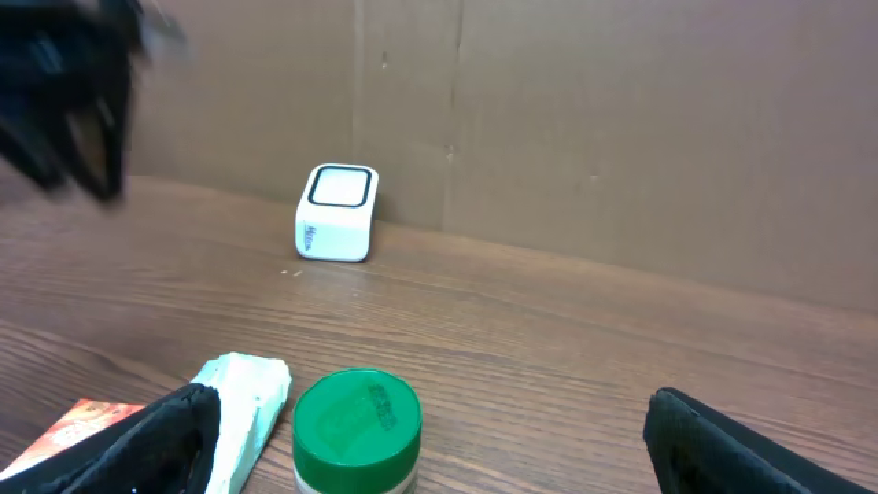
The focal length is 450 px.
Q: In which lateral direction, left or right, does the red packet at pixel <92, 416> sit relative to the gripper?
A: left
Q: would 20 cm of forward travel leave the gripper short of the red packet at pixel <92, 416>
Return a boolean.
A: false
